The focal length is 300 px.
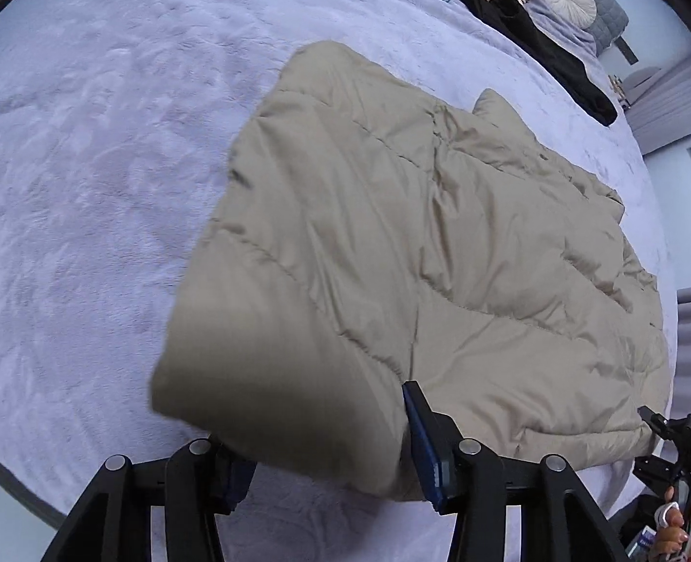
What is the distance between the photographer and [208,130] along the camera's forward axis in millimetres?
191

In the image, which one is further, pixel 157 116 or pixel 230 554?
pixel 157 116

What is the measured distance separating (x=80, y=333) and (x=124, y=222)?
0.245ft

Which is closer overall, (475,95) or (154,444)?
(154,444)

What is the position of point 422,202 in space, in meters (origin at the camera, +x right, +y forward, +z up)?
(0.048, 0.180, 0.049)

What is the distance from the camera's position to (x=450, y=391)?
15.3cm

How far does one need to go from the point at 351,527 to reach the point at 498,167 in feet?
0.94

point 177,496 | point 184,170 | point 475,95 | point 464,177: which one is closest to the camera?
point 177,496

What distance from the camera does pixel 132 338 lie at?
5.31 inches

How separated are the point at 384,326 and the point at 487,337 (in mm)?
80

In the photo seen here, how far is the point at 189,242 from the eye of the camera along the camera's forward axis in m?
0.16

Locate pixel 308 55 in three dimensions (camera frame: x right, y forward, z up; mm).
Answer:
(-28, 196, 187)

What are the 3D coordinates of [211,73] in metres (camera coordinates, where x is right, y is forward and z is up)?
(-0.118, 0.206, 0.193)

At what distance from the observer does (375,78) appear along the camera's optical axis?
8.35 inches

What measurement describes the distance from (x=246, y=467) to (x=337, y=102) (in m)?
0.21

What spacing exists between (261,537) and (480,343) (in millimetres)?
179

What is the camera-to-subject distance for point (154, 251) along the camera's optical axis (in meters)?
0.15

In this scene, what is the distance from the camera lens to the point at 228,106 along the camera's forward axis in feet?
0.66

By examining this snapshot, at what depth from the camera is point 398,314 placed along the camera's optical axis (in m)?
0.15

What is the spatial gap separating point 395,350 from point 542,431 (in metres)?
0.13

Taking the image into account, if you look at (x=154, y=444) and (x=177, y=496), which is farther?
(x=154, y=444)

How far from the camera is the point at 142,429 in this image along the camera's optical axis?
0.383ft

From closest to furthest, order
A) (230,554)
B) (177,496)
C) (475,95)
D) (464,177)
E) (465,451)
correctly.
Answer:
(177,496)
(465,451)
(230,554)
(464,177)
(475,95)
